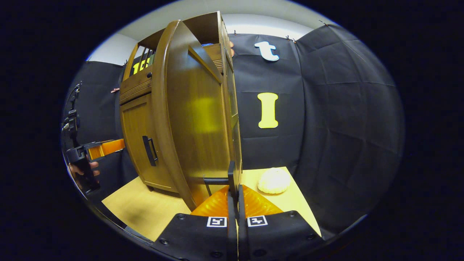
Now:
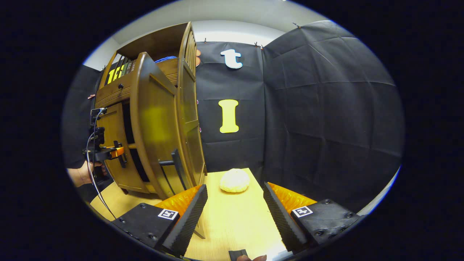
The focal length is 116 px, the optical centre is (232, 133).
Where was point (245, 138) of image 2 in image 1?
[283, 135]
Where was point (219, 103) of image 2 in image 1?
[258, 96]
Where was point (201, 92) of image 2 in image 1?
[239, 84]
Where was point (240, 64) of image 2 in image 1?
[277, 57]
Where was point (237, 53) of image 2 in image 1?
[272, 45]
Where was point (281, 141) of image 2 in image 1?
[320, 140]
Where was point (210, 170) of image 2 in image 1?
[246, 167]
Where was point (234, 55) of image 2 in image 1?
[269, 47]
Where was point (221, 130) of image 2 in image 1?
[260, 125]
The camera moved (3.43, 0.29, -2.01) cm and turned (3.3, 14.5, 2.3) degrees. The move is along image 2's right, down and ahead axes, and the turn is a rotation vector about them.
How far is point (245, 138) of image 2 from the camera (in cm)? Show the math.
In image 1: (283, 135)
Lens distortion: small
Without the rotation = (283, 135) rotated by (-3.3, -14.5, -2.3) degrees = (251, 140)
Disparity in x = 251 - 245 = 6 px, too small to triangulate
Depth ~ 44.7 cm
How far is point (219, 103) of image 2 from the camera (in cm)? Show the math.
In image 1: (258, 96)
Lens distortion: too large to triangulate
Depth ~ 39.6 cm
